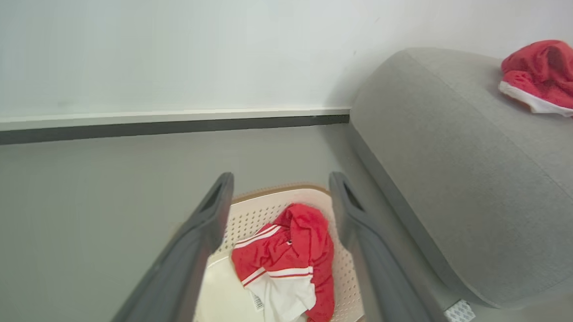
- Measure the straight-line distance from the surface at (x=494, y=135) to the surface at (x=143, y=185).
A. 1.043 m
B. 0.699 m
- B. 0.699 m
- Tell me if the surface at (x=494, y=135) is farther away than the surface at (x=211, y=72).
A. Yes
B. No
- B. No
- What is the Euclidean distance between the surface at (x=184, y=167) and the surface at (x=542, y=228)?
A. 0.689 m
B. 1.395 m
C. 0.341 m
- A. 0.689 m
